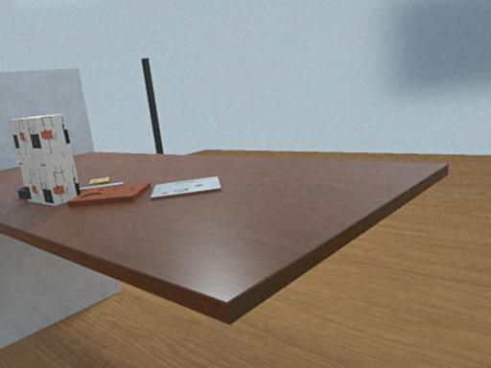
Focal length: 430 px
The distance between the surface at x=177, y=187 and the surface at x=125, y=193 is 13.0 centimetres.
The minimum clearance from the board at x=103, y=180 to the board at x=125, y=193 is 10.1 centimetres.
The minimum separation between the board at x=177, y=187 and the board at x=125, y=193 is 1.8 centimetres.
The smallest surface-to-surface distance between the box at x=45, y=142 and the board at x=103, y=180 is 9.3 centimetres.
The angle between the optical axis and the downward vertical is 77 deg.
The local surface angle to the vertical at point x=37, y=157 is 0 deg.
